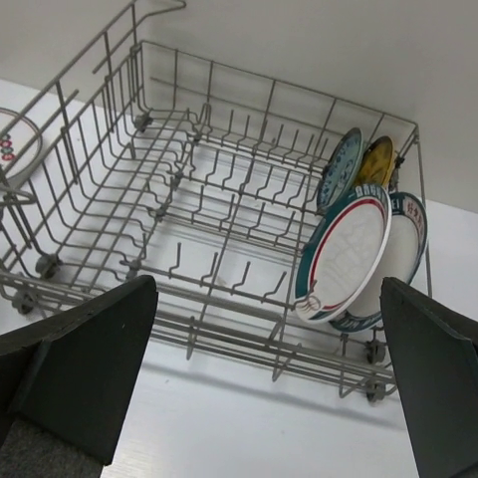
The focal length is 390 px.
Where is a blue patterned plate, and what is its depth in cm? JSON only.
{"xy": [338, 176], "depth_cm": 68.2}
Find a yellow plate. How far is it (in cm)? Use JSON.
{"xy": [377, 163], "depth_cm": 65.4}
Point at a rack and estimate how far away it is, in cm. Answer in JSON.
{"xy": [176, 173], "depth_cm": 65.2}
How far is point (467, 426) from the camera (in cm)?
8.0
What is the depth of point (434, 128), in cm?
68.5
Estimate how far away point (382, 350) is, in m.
0.547
